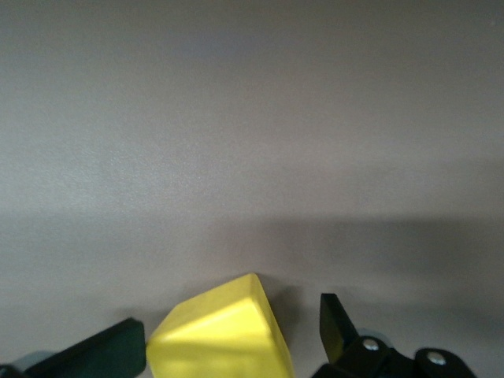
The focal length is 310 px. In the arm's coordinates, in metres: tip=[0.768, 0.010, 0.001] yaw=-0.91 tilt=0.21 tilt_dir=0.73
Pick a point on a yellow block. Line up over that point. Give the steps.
Yellow block: pixel (221, 334)
Going straight down, the gripper lands at: (233, 301)
Offset right in the image ≈ -0.002 m
Offset up in the image ≈ -0.002 m
Image right, in the arm's axes = (cos(yaw), sin(yaw)) = (cos(-0.91), sin(-0.91)) = (0.614, -0.790)
Image up, in the arm's axes = (-sin(yaw), cos(yaw)) = (0.790, 0.614)
Move = offset right × image right + offset up × image up = -0.002 × (0.614, -0.790) + (-0.002) × (0.790, 0.614) = (-0.003, 0.000) m
Goal = tip + move = (0.768, 0.010) + (-0.003, 0.000) = (0.765, 0.010) m
Length of the move = √((-0.003)² + 0.000²) = 0.003 m
Already lined up (within 0.02 m)? 0.003 < 0.02, so yes
